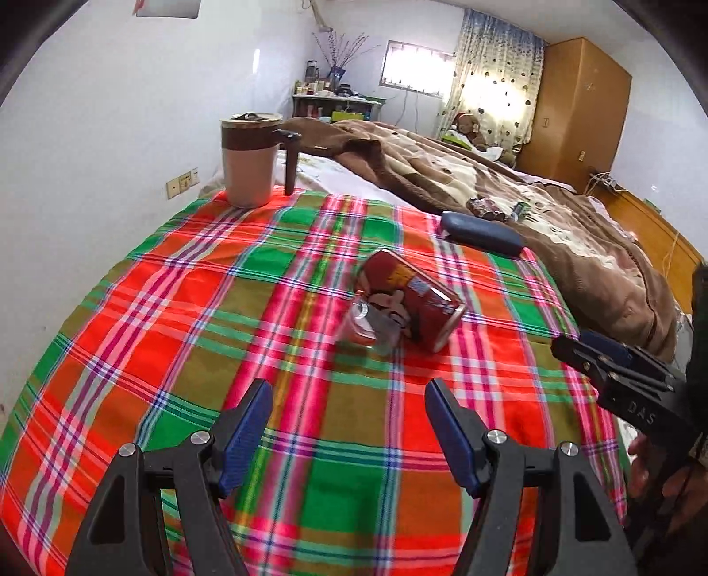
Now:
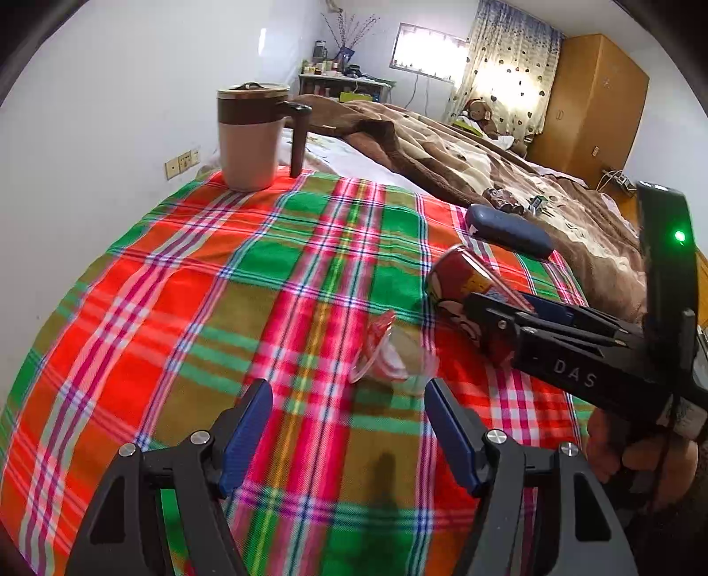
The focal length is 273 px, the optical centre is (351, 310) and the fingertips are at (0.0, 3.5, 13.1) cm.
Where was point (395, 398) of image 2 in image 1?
[369, 360]
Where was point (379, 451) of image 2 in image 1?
[354, 400]
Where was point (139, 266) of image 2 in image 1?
[159, 267]
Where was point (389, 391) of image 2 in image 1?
[364, 355]
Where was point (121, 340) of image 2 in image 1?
[145, 322]
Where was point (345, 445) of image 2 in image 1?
[327, 395]
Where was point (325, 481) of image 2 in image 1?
[310, 422]
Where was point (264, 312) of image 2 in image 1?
[264, 299]
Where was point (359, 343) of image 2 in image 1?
[339, 321]
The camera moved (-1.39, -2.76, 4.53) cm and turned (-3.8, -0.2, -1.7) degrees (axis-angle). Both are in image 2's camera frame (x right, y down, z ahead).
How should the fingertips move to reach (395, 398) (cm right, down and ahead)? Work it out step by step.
Match in image 1: (369, 360)
Lens distortion: small
Corrected for the turn = (369, 360) rotated by (3.8, 0.2, 1.7) degrees = (369, 342)
Parallax in y = 342 − 398 = -56 px
Pixels from centre = 342 − 310 = 32 px
Depth = (focal length × move down − pixels from centre × move ahead) / parallax = (273 × (-2.76) − 32 × 4.53) / (-56) = (-753.48 − 144.96) / (-56) = -898.44 / (-56) = 16.0 cm
Right of the camera ≈ 2.7 cm
Down from the camera ≈ 5.3 cm
Offset = (right, down, depth) − fingertips = (2.7, 5.3, 16.0) − (0.0, 3.5, 13.1) = (2.7, 1.8, 2.9) cm
Between the fingers? no
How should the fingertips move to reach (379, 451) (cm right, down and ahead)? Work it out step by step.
Match in image 1: (354, 400)
Lens distortion: too large to triangulate
Estimated depth ≈ 13.1 cm
Right of the camera ≈ 1.5 cm
Down from the camera ≈ 7.5 cm
Offset = (right, down, depth) − fingertips = (1.5, 7.5, 13.1) − (0.0, 3.5, 13.1) = (1.5, 4.0, 0.0) cm
Between the fingers? no
